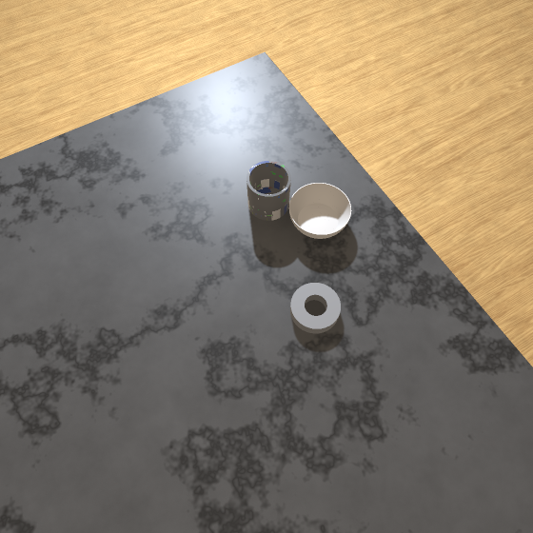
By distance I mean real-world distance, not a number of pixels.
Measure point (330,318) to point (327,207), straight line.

roughly 19 centimeters

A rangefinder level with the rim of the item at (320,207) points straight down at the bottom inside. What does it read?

roughly 3 centimeters

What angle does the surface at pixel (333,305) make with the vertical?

roughly 90°

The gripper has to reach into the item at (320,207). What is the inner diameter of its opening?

roughly 9 centimeters

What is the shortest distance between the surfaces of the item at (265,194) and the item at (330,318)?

roughly 13 centimeters

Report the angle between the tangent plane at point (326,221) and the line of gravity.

roughly 90°

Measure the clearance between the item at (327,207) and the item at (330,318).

roughly 7 centimeters

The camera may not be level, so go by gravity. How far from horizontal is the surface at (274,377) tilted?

roughly 0°

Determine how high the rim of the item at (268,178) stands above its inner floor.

roughly 6 centimeters

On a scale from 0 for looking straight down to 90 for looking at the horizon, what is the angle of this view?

roughly 27°

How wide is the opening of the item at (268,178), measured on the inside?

roughly 6 centimeters

